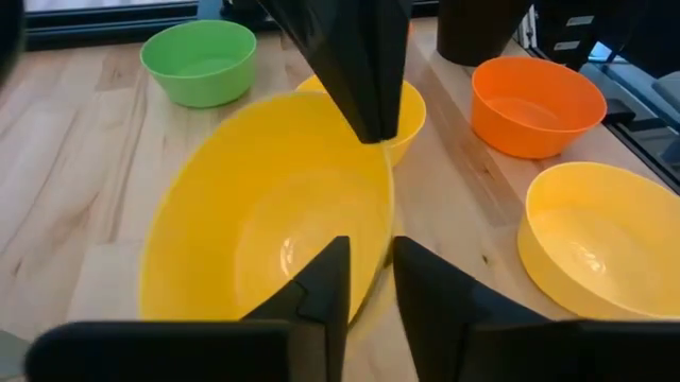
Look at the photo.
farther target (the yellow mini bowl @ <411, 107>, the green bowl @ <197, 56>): The green bowl.
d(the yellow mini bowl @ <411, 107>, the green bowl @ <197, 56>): 27 centimeters.
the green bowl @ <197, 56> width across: 11 centimeters.
